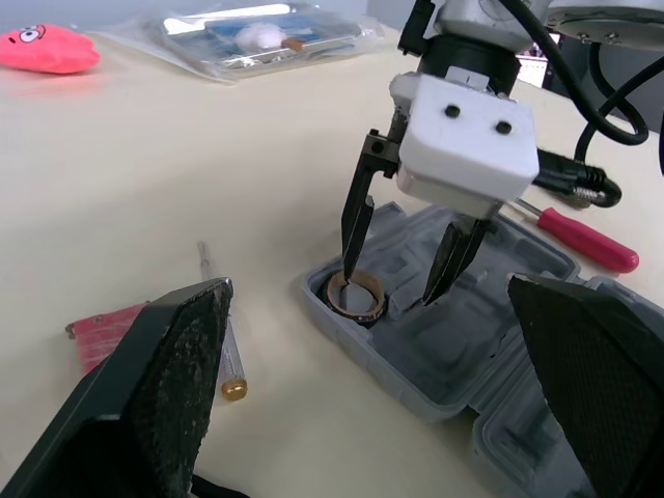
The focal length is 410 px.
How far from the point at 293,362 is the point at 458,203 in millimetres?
126

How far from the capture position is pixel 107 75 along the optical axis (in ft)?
1.59

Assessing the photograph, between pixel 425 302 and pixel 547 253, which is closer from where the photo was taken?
pixel 425 302

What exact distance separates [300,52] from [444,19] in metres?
0.44

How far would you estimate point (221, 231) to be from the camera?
29.4 cm

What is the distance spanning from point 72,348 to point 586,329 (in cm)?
22.6

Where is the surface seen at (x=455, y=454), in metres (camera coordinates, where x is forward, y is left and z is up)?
(0.197, -0.058, -0.098)

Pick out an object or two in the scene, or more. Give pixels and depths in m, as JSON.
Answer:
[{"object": "red-handled screwdriver", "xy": [580, 237], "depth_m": 0.357}]

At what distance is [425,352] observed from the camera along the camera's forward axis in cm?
23.2

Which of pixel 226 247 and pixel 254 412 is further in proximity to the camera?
pixel 226 247

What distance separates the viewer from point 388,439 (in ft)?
0.65

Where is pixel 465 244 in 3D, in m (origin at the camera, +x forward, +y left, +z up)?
(0.228, -0.072, 0.004)

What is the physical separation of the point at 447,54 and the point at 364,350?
155 millimetres

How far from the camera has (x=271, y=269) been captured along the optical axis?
0.887 ft

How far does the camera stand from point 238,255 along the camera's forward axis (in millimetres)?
276

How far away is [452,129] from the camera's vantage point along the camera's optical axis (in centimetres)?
13.6

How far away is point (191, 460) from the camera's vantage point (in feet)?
0.24

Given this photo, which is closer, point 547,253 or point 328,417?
point 328,417
